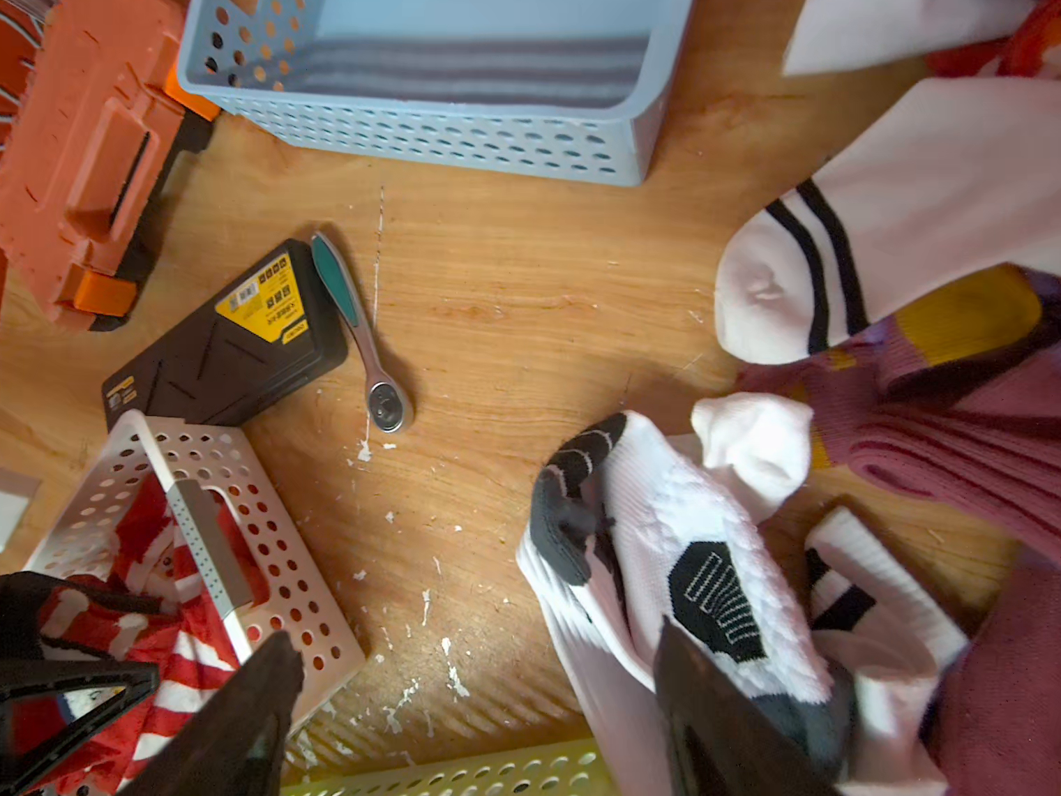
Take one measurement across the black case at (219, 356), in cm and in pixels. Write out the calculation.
Actual span ≈ 9.4 cm
Opposite edges: (193, 312), (255, 414)
Apparent span = √((255 − 193)² + (414 − 312)²) = 119 px
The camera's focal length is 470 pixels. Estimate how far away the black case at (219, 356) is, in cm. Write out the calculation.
Depth = focal length × actual span / apparent span = 470 × 9.4 / 119 = 37.1 cm
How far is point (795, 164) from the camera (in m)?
0.223
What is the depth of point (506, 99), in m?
0.287
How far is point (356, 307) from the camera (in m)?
0.322
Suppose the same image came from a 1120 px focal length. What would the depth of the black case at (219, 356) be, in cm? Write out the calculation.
Depth = focal length × actual span / apparent span = 1120 × 9.4 / 119 = 88.5 cm
